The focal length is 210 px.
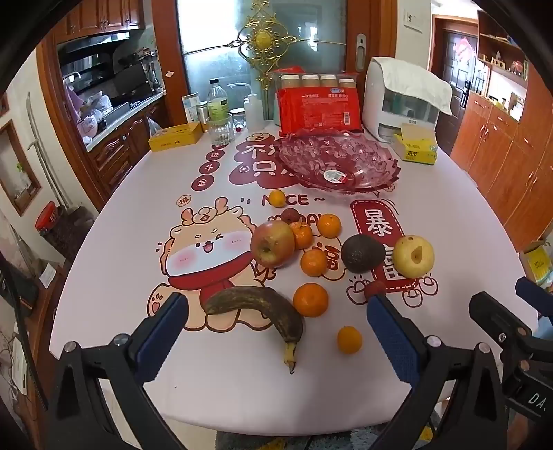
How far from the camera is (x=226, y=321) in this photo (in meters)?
0.27

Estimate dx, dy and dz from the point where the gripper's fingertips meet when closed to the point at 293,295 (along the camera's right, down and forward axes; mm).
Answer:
(25, 44, 138)

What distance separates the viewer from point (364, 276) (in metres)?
0.30

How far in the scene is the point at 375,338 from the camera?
24.2 centimetres

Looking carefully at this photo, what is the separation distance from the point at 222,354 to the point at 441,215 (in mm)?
519

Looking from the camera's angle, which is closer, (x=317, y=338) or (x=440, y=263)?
(x=317, y=338)

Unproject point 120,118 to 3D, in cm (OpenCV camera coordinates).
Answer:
(-121.3, -90.9, 114.5)

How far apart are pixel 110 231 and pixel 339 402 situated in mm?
548

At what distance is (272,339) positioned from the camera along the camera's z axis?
25.3 cm

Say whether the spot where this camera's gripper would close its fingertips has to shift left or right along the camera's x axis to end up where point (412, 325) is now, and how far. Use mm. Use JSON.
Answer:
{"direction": "right", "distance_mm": 61}

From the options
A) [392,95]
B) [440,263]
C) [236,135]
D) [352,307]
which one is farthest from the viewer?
[236,135]

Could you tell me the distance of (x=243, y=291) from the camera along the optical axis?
265mm

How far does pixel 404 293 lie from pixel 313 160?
37.5 centimetres

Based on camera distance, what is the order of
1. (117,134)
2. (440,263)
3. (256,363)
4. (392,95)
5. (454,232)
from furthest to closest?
(117,134) → (392,95) → (454,232) → (440,263) → (256,363)

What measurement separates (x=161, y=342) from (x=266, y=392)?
0.651 feet

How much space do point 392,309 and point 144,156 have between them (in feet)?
2.64

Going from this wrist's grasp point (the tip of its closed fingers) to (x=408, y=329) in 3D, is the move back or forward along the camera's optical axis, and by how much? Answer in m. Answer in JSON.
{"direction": "back", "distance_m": 0.059}

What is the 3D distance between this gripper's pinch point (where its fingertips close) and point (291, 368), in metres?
0.16

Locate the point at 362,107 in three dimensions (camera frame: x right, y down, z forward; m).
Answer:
(0.325, -0.474, 0.643)

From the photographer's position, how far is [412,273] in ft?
0.88

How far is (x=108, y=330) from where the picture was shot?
24.7 cm

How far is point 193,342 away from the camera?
248mm

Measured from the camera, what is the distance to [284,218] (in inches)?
14.31

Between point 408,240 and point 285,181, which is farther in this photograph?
point 285,181

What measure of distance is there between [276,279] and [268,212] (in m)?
0.14

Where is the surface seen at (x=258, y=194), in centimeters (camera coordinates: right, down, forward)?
(-3.6, -8.5, 43.6)

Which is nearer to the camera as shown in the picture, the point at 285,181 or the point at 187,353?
the point at 187,353
